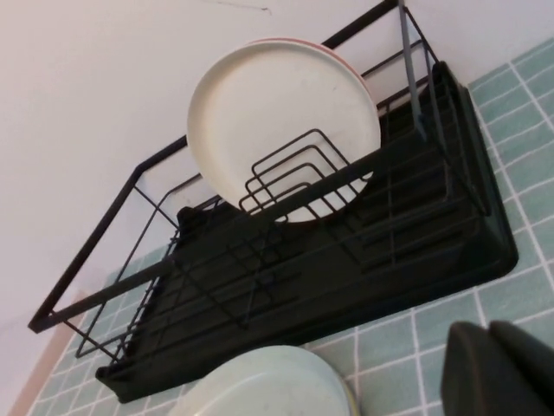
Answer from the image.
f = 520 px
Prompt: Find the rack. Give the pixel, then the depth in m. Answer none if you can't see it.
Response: column 415, row 225, 0.418 metres

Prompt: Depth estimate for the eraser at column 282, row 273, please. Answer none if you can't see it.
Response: none

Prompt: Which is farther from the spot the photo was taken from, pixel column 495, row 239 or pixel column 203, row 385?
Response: pixel column 203, row 385

